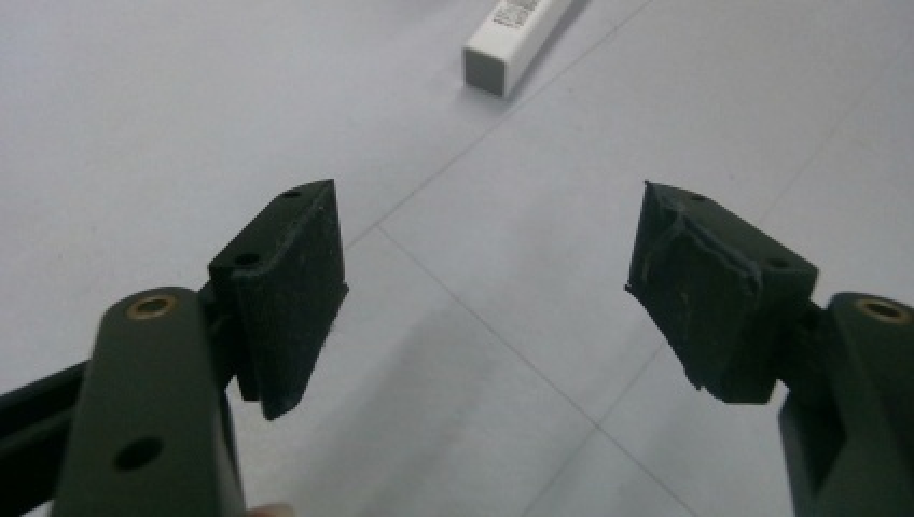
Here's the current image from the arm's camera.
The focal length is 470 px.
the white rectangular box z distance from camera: 16.9 cm.
